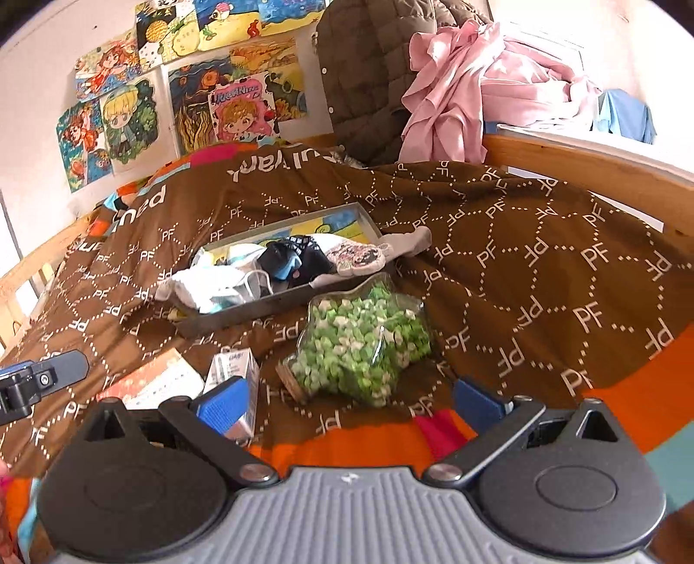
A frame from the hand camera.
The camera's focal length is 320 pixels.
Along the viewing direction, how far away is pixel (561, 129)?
Approximately 49.8 cm
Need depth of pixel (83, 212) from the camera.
Approximately 100.6 cm
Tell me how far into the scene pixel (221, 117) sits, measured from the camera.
Approximately 102.9 cm
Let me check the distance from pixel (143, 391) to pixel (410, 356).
Approximately 30.3 cm
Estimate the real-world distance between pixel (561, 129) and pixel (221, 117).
Approximately 114.1 cm
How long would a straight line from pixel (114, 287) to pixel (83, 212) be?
Approximately 90.6 cm
